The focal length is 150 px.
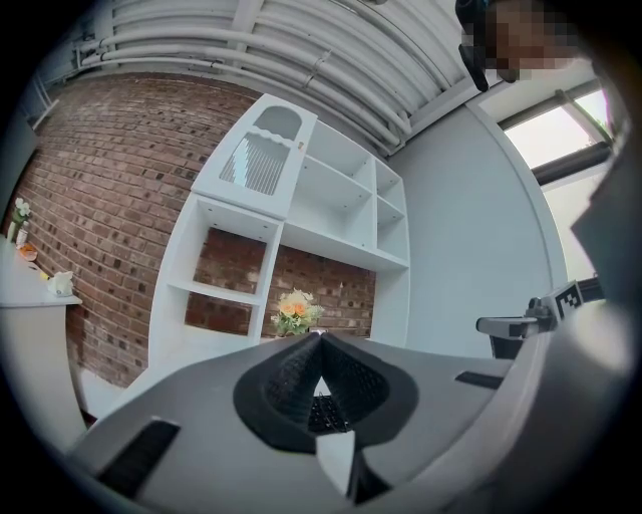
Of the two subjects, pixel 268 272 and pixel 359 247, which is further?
pixel 359 247

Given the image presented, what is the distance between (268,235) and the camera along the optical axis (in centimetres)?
53.7

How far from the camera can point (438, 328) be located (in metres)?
0.548

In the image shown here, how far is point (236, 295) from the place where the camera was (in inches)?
13.91

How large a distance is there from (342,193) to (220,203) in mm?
567

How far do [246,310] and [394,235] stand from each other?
35.48 inches

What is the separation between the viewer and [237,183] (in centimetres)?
39.1

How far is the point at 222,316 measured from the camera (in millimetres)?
560

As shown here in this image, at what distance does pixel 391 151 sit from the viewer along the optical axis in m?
1.336

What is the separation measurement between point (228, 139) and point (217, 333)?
0.695m

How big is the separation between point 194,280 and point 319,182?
2.351ft

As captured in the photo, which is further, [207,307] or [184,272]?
[207,307]

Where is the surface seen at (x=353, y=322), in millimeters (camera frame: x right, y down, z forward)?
(208, 420, 893)

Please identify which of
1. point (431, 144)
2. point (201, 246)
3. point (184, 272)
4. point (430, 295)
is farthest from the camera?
point (431, 144)

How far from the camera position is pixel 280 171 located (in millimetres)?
462

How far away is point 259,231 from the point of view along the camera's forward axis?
0.519 meters

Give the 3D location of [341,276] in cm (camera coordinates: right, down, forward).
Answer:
(12.8, 12.6, 90.7)

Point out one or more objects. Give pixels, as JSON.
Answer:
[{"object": "keyboard", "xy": [323, 413]}]
